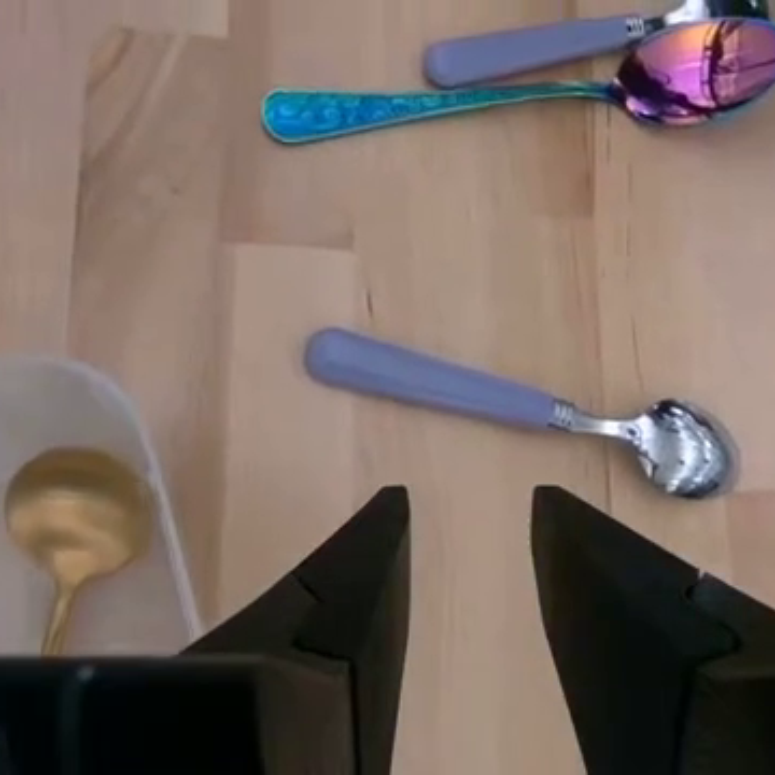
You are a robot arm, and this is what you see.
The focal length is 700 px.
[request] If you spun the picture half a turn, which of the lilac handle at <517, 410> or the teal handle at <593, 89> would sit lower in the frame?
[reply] The teal handle.
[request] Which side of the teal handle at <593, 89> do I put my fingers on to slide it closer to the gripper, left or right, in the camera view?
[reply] Right.
